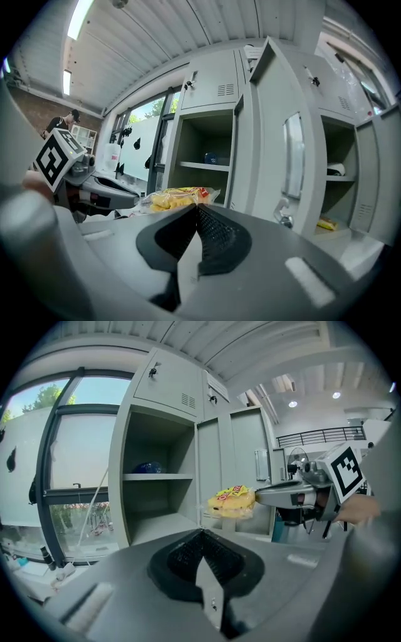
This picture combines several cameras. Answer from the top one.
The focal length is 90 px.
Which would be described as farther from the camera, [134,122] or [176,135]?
[134,122]

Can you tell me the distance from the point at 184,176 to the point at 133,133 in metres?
2.129

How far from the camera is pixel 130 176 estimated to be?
176.9 centimetres

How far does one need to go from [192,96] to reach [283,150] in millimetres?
430

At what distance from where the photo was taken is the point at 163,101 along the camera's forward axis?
5.353ft

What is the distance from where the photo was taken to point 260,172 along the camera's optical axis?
0.145m

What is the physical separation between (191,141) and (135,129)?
205.7 cm

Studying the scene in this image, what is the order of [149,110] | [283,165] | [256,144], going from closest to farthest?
[283,165], [256,144], [149,110]

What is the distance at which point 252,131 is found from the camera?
0.543 ft

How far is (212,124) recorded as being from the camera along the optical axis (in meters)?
0.467

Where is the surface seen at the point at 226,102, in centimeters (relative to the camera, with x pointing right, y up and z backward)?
(10.2, 21.4, -32.6)

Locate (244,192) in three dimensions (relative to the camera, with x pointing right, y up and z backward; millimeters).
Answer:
(88, -66, -170)

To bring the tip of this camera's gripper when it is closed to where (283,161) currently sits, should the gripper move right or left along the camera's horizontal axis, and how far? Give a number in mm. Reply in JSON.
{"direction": "right", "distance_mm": 108}

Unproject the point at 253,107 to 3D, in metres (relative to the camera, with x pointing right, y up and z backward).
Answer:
(0.109, 0.106, -0.166)

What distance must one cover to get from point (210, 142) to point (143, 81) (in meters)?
2.019

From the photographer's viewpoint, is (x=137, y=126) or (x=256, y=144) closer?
(x=256, y=144)

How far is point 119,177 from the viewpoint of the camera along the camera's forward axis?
2.006 meters

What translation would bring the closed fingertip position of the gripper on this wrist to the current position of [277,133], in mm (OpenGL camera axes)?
(115, 88, -1)

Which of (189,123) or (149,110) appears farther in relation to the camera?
(149,110)

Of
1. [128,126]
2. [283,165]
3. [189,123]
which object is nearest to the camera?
[283,165]

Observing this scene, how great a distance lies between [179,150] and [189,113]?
0.171 m

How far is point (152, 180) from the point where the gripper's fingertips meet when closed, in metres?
1.475

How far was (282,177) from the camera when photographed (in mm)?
90

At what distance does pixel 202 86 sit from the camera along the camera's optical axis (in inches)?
15.02

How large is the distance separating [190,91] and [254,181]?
1.543 ft

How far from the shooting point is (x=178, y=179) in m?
0.446

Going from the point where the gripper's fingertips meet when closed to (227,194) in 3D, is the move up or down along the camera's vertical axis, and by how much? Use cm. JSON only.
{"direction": "down", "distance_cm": 6.2}
